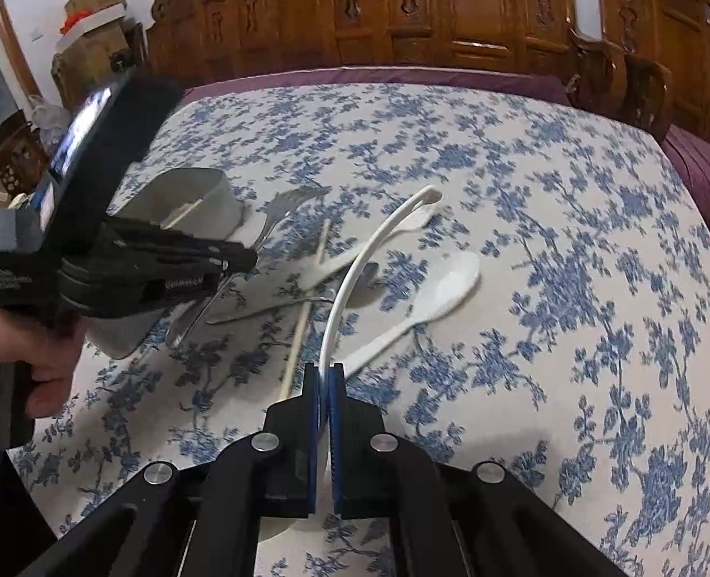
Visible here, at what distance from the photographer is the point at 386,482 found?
0.071 meters

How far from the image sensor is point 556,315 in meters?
0.223

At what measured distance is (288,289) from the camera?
10.67 inches

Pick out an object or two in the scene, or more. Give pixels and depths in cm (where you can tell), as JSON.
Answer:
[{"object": "white plastic utensil", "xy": [370, 250]}, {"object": "blue floral tablecloth", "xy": [548, 250], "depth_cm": 26.4}]

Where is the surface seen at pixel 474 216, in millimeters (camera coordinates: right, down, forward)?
(112, -67, 301)

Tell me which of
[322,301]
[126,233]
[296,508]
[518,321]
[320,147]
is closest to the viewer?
[296,508]

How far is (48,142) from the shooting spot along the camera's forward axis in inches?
46.02

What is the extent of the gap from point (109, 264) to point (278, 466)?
10.4 cm

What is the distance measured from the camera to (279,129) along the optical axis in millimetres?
492

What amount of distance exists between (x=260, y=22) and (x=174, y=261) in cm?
155.0

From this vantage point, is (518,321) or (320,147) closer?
(518,321)

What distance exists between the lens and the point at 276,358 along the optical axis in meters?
0.231

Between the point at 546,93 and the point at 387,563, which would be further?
the point at 546,93

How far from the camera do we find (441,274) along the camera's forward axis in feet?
0.843

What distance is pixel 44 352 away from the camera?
0.115 meters

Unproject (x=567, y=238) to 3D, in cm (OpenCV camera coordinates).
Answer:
(19.7, -4.6, 26.9)

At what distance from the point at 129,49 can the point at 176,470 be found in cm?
214.0

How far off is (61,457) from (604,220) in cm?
55.6
